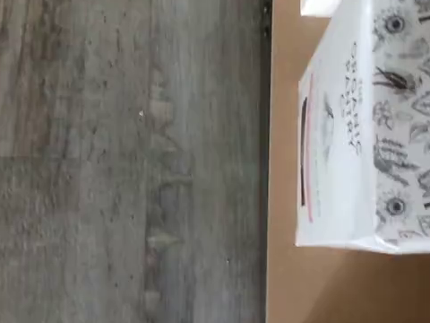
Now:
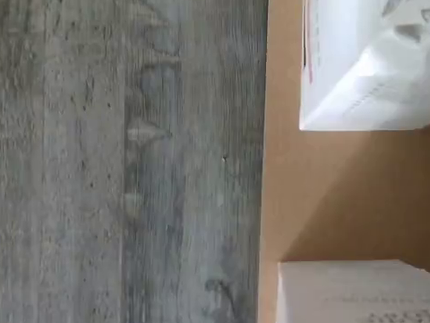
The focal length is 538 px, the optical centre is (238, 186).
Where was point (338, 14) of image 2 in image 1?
[338, 198]
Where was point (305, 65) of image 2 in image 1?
[304, 205]
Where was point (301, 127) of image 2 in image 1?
[296, 244]
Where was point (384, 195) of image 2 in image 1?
[363, 298]
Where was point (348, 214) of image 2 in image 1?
[335, 314]
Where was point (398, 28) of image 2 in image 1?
[385, 240]
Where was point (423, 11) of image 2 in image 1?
[399, 232]
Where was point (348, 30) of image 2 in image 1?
[347, 216]
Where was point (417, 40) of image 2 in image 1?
[396, 246]
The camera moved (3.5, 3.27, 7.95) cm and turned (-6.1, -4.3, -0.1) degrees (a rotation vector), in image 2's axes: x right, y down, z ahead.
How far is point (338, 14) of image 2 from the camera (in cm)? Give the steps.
Same point in image 1: (338, 198)
Lens distortion: small
Without the rotation = (338, 198) rotated by (6.1, 4.3, 0.1) degrees = (381, 141)
Parallax in y = 141 - 14 = 127 px
Pixels from centre = 141 - 186 = -45 px
Depth = (focal length * move down - pixels from centre * move ahead) / parallax = (538 * 3.27 - (-45) * 7.95) / 127 = (1759.26 - (-357.75)) / 127 = 2117.01 / 127 = 16.7 cm
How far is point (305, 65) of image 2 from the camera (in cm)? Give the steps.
Same point in image 1: (304, 205)
Lens distortion: small
Without the rotation = (304, 205) rotated by (6.1, 4.3, 0.1) degrees = (346, 148)
Parallax in y = 148 - 65 = 83 px
Pixels from centre = 148 - 186 = -38 px
Depth = (focal length * move down - pixels from centre * move ahead) / parallax = (538 * 3.27 - (-38) * 7.95) / 83 = (1759.26 - (-302.1)) / 83 = 2061.36 / 83 = 24.8 cm
